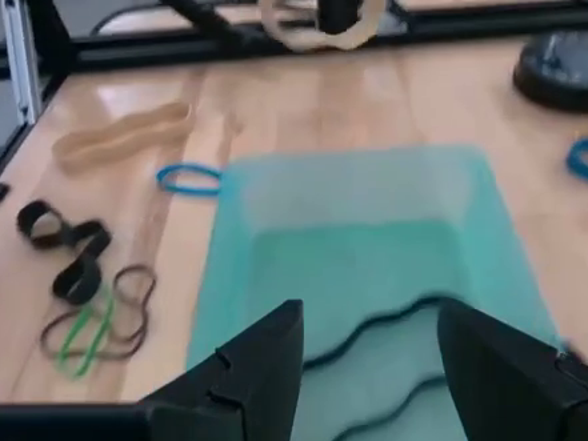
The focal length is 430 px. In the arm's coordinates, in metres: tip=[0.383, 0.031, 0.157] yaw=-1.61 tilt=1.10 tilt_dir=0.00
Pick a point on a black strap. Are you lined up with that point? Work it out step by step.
Black strap: at (87, 237)
Where the gripper would land if lowered straight down: below the picture
Gap right in the picture ≈ -0.219 m
Gap up in the picture ≈ 0.181 m
Picture right, in the arm's axes = (cos(yaw), sin(yaw)) = (cos(-1.61), sin(-1.61)) = (-0.039, -0.999)
Picture up, in the arm's axes = (-sin(yaw), cos(yaw)) = (0.999, -0.039)
Move = gap right * picture right + gap up * picture up = -0.219 * (-0.039, -0.999) + 0.181 * (0.999, -0.039) = (0.189, 0.212) m
New position = tip + move = (0.383, 0.031) + (0.189, 0.212) = (0.572, 0.243) m
Length of the move = sqrt(0.189^2 + 0.212^2) = 0.284 m
Lined up (within 0.02 m)? 0.284 >= 0.02, so no
